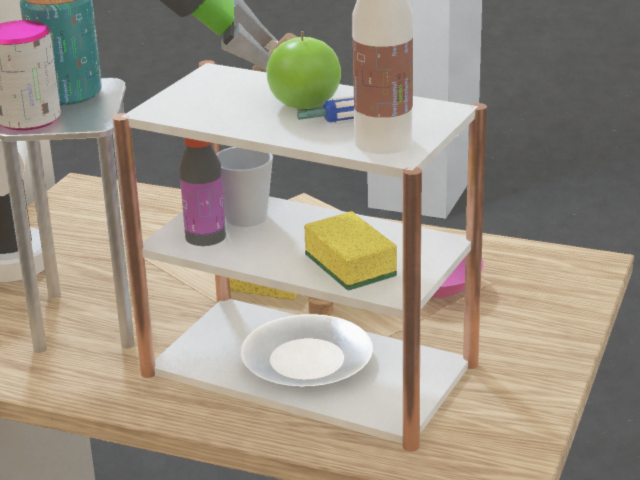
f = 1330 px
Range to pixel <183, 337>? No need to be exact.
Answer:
1.7 m
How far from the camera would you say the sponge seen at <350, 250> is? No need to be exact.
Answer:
1.4 m
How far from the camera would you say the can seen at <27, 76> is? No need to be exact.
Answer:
1.5 m
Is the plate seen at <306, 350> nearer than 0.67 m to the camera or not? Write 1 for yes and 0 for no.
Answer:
0
